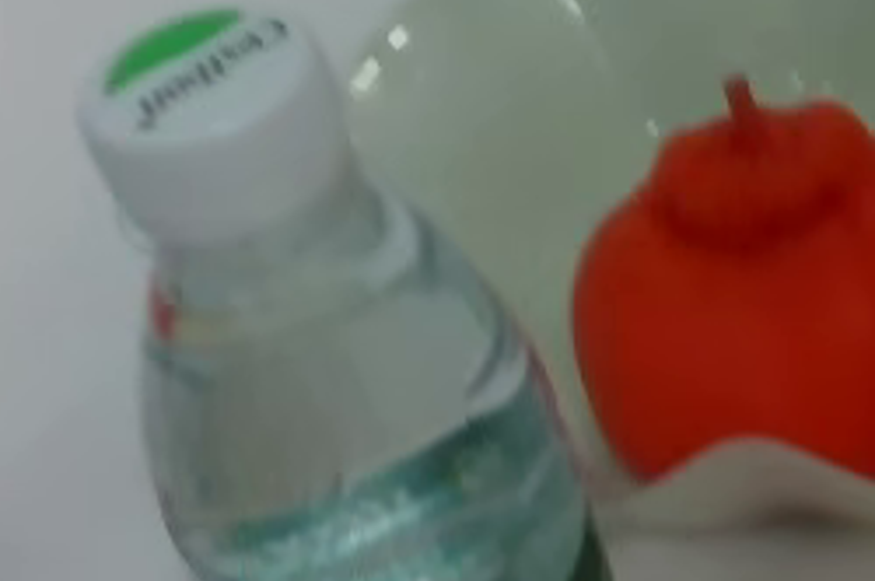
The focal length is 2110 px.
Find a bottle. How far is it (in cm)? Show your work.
Location: (372, 498)
Edges: (193, 578), (550, 400)
Apparent span = sqrt((550 - 193)**2 + (578 - 400)**2) = 399 px
Real span ~ 5.8 cm
Distance from the camera = focal length * real span / apparent span = 2110 * 5.8 / 399 = 30.7 cm
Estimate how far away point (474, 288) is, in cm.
30.8
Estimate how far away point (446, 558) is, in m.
0.30
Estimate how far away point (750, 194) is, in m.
0.40
